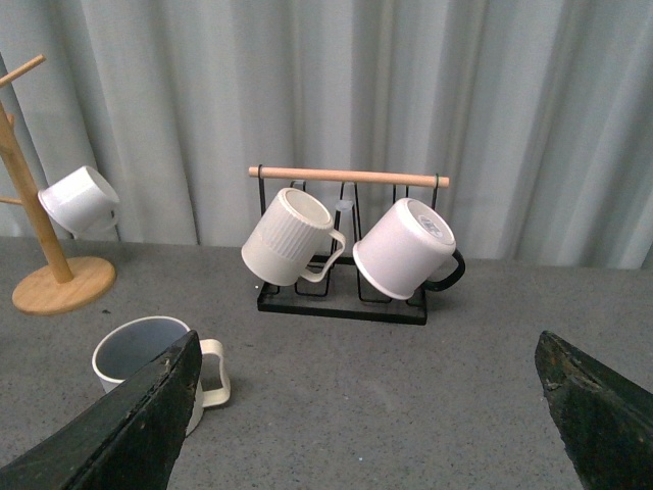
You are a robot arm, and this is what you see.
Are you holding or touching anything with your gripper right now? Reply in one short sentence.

No, your gripper is open and empty.

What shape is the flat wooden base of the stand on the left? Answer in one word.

Round

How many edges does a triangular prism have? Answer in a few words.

Nine edges

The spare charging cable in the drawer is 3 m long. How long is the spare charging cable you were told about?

3 m

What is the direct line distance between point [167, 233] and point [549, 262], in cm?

65 cm

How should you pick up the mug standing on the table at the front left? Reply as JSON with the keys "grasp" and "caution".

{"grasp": "close the fingers on the handle or across the rim", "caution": "grip gently and keep it upright so it doesn't tip or chip"}

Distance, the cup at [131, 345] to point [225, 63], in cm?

39 cm

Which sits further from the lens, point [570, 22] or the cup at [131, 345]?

Point [570, 22]

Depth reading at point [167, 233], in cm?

70 cm

